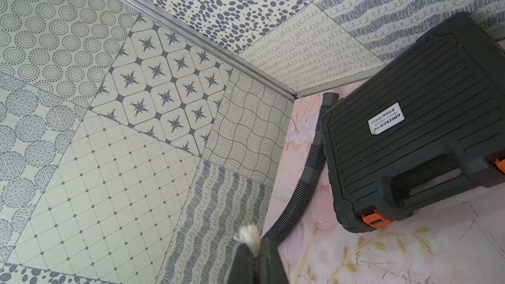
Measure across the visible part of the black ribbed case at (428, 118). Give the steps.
Physical span: about 26.8 cm
Endpoints: (395, 59), (469, 190)
Apparent span = sqrt((469 - 395)^2 + (190 - 59)^2) = 150 px
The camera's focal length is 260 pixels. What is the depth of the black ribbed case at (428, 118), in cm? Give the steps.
Depth = focal length * physical span / apparent span = 260 * 26.8 / 150 = 46.5 cm
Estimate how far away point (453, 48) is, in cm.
47.1
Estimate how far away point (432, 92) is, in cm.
46.9
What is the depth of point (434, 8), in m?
0.51
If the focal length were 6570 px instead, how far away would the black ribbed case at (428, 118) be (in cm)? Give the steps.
Depth = focal length * physical span / apparent span = 6570 * 26.8 / 150 = 1173.8 cm
